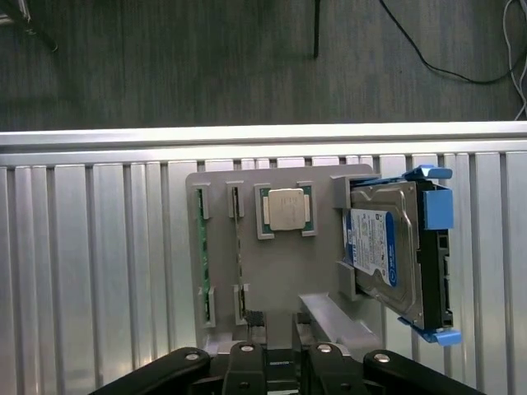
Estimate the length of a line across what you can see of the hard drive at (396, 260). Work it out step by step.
True size ≈ 10.1 cm
Endpoints: (394, 182), (399, 314)
Size in the image = √((399 − 394)² + (314 − 182)²) = 132 px
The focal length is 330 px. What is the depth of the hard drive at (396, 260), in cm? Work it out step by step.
Distance = focal length × true size / size in the image = 330 × 10.1 / 132 = 25.2 cm
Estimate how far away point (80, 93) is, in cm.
113.7
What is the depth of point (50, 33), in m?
1.130
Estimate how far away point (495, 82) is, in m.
1.318
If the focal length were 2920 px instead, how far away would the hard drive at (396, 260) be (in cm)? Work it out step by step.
Distance = focal length × true size / size in the image = 2920 × 10.1 / 132 = 223.4 cm
